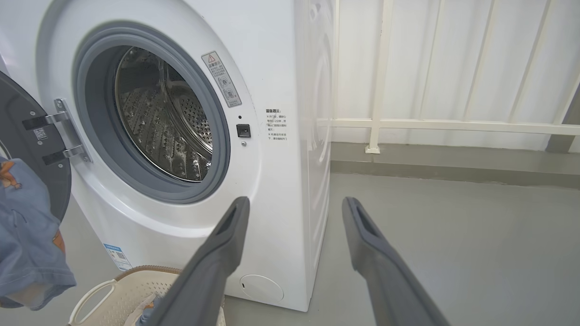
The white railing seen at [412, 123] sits 1.075 m from the camera.
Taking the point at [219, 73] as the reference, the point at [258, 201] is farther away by 0.068 m.
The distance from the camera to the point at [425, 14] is 0.940 m.
